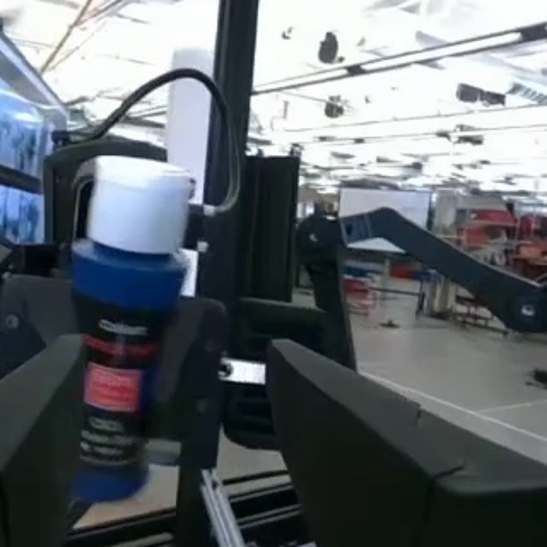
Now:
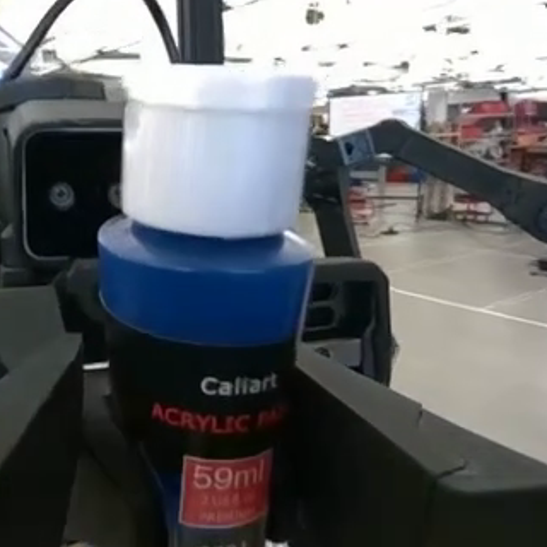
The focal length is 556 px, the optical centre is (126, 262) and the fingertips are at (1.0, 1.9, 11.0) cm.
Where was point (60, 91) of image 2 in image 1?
[140, 152]
